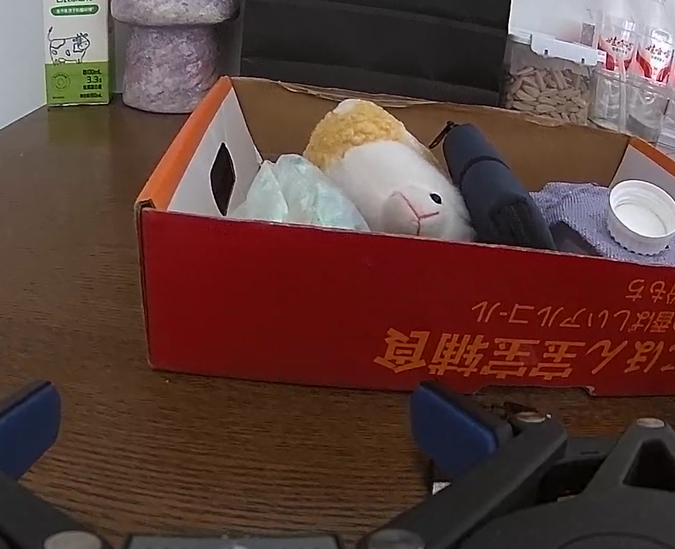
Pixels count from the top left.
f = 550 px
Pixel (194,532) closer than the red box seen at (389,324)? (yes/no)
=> Yes.
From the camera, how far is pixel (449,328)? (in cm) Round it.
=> Approx. 20 cm.
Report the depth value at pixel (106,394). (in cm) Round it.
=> Approx. 19 cm.
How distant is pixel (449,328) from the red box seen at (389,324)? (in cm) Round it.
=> Approx. 2 cm.
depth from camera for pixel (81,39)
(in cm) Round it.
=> Approx. 50 cm.
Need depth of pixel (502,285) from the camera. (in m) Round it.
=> Approx. 0.19 m.
